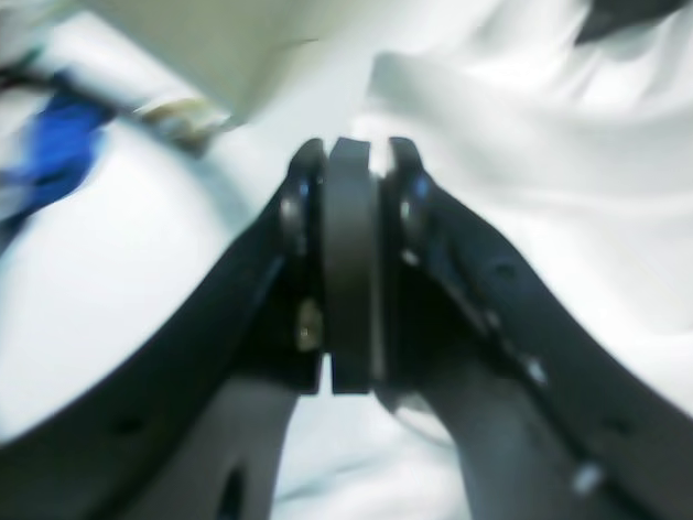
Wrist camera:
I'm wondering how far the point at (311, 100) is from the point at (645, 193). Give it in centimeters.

29.4 centimeters

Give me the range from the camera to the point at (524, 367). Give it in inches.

2.5 inches

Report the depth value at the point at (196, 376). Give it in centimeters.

6.7 centimeters

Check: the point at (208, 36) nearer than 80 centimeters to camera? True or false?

true

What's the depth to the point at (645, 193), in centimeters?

28.1 centimeters

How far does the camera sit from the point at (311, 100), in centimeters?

49.6 centimeters

